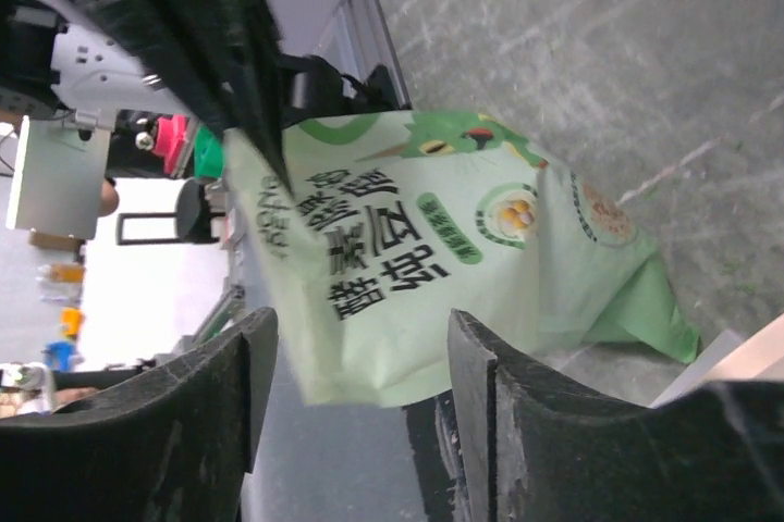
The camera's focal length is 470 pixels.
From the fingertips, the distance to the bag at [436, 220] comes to 0.093 metres.
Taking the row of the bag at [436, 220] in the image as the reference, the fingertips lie below it.
